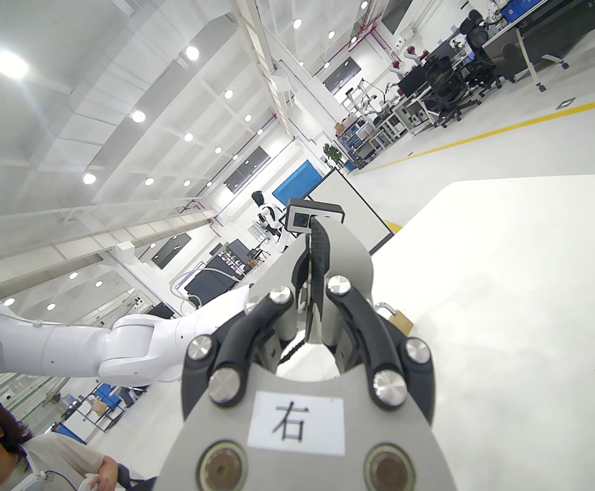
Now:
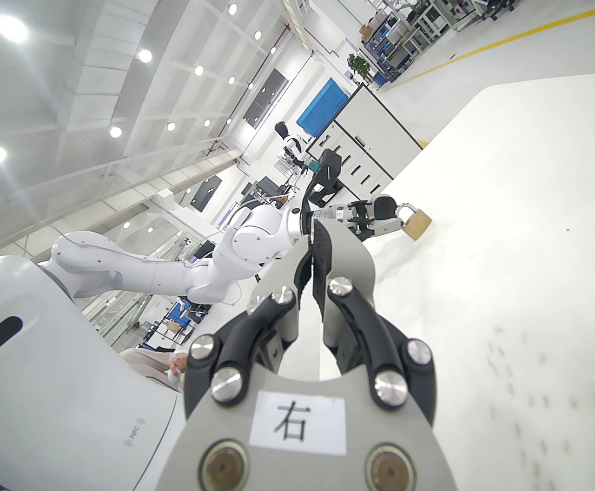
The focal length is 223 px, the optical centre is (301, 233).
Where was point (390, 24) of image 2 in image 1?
[359, 124]
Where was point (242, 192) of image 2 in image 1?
[211, 252]
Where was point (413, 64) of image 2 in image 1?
[378, 157]
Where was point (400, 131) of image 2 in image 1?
[368, 212]
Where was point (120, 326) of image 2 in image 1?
[36, 396]
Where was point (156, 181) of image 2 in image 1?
[119, 232]
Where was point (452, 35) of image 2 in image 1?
[409, 137]
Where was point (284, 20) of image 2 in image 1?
[272, 110]
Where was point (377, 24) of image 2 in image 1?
[349, 123]
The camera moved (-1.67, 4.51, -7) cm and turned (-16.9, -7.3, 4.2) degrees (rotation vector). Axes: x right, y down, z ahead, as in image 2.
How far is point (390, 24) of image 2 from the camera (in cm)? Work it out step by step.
Match in image 1: (359, 124)
Lens distortion: too large to triangulate
Depth by eye ≈ 462.6 cm
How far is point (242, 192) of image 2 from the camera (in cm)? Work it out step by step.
Match in image 1: (211, 252)
Lens distortion: small
With the camera's turn undone = (211, 252) rotated by (16.9, 7.3, -4.2) degrees = (241, 191)
Parallax in x = 241 - 242 = -1 px, too small to triangulate
Depth by eye ≈ 608.6 cm
